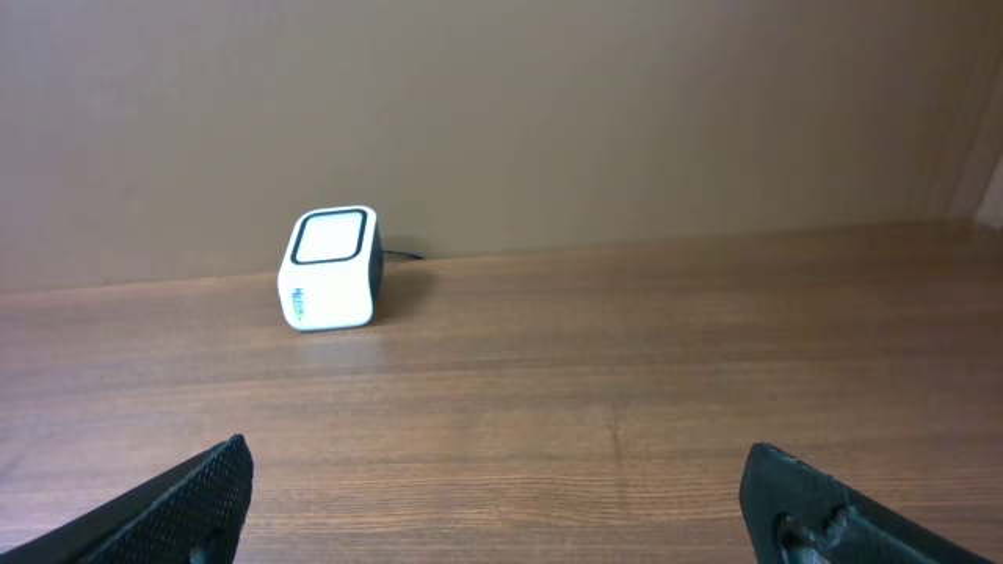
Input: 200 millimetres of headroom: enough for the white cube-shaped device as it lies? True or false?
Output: True
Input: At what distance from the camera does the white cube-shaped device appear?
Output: 488 millimetres
